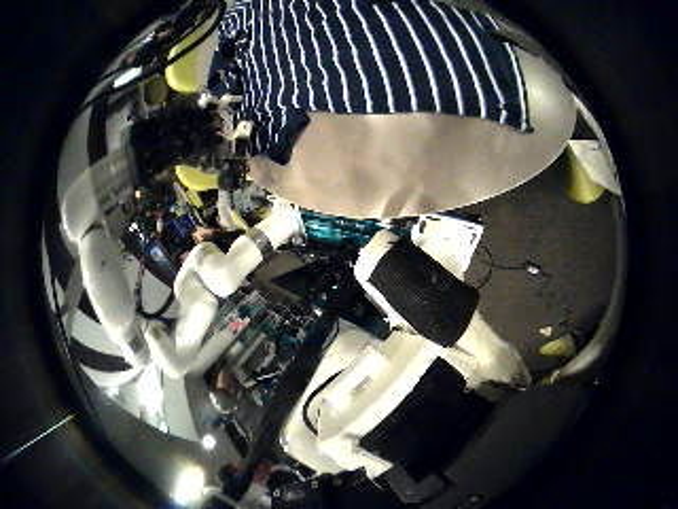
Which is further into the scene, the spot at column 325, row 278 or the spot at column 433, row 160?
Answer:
The spot at column 325, row 278.
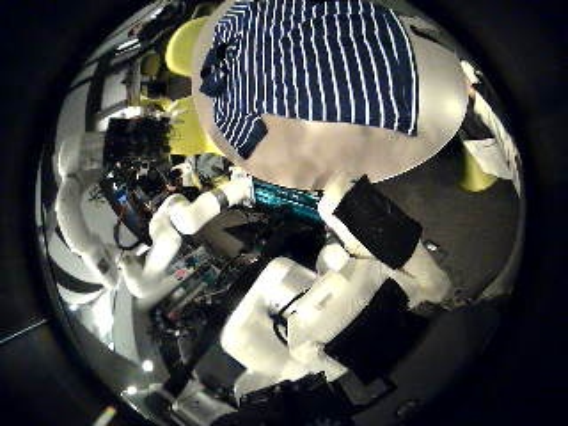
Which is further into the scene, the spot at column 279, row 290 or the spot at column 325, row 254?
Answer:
The spot at column 325, row 254.
